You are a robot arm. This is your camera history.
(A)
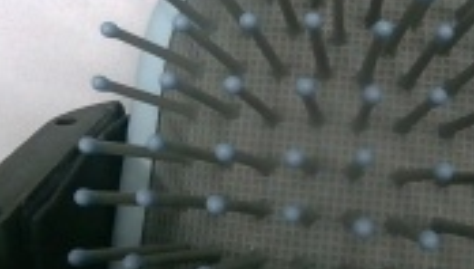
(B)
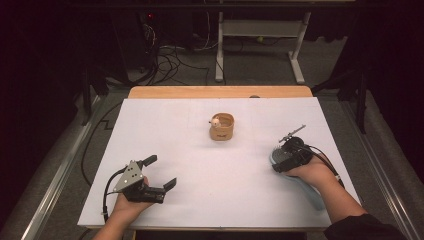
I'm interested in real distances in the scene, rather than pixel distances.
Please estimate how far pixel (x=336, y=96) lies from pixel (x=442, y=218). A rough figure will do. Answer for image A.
About 2 cm

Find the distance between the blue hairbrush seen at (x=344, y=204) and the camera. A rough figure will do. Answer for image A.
About 7 cm

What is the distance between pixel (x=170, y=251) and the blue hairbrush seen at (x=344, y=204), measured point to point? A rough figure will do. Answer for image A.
About 2 cm

